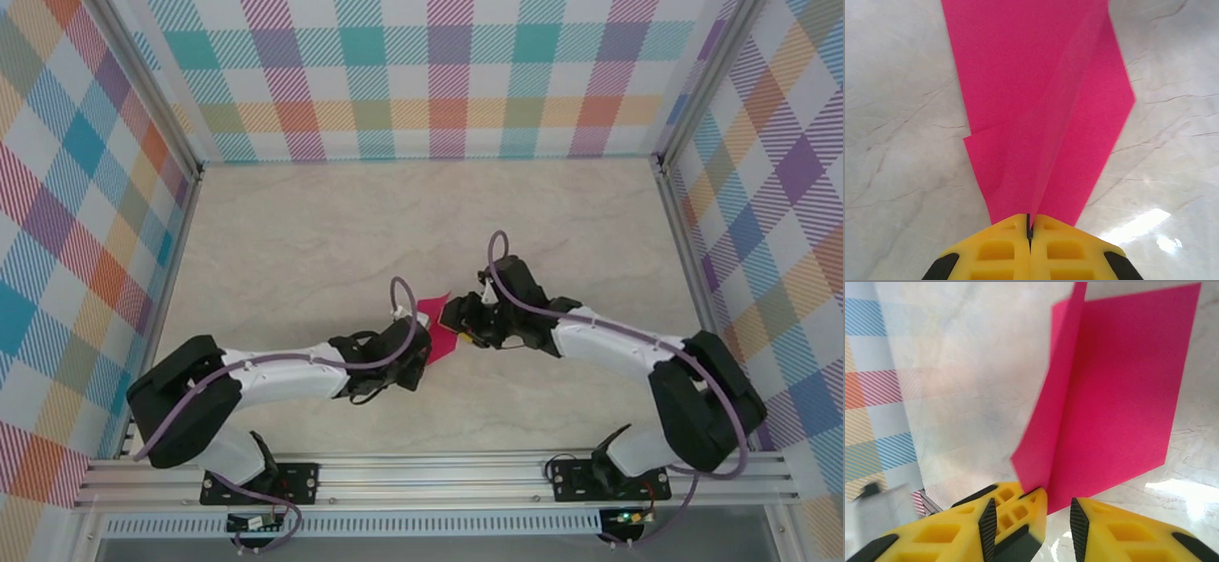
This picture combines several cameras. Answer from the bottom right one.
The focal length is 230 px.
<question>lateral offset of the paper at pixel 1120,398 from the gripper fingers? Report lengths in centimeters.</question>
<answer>Around 5.7 centimeters right.</answer>
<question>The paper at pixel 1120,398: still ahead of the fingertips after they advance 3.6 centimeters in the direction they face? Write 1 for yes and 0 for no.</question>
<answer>1</answer>
